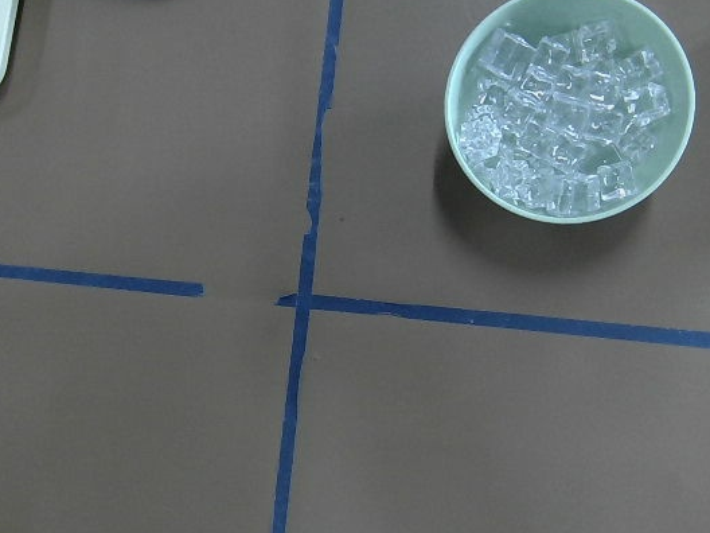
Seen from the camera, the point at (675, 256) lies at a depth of 0.381 m.
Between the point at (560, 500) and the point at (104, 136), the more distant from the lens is the point at (104, 136).
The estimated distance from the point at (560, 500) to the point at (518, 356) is 0.092 m.
